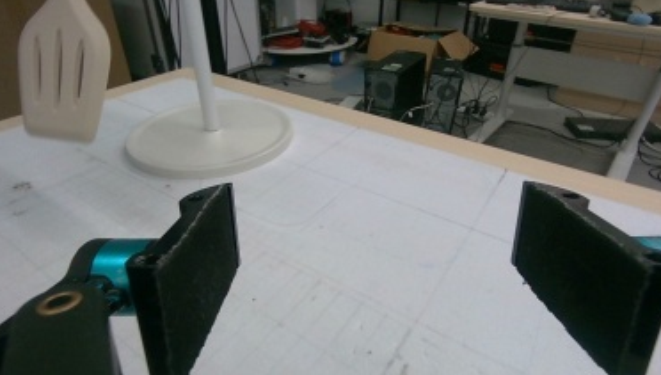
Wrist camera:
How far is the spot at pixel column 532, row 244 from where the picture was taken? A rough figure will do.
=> 4 inches.
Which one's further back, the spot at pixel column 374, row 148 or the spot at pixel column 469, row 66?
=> The spot at pixel column 469, row 66.
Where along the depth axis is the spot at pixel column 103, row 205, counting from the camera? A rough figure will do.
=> 15 inches.
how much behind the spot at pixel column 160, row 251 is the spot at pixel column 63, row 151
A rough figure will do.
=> 16 inches.
